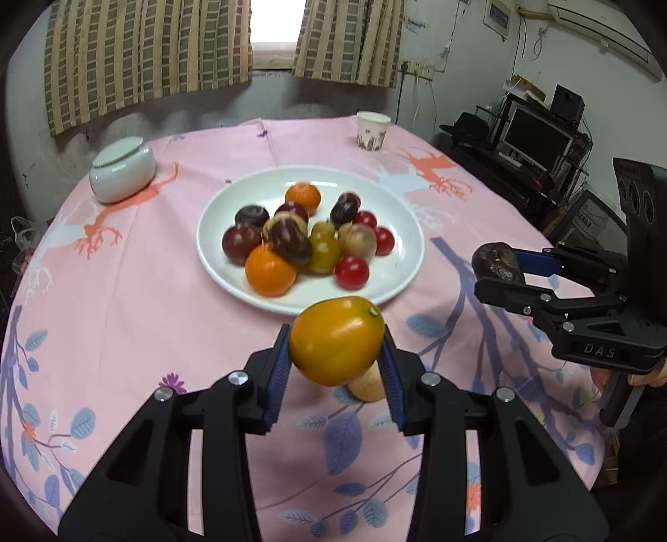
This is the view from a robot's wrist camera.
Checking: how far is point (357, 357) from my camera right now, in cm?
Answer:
9.2 centimeters
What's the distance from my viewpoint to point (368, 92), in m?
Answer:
1.018 meters
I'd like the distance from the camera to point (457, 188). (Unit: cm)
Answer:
44.0 centimeters
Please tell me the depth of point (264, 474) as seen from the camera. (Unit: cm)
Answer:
13.0 centimeters
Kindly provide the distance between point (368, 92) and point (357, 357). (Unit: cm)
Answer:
127.3 centimeters
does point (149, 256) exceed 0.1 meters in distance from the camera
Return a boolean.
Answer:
true
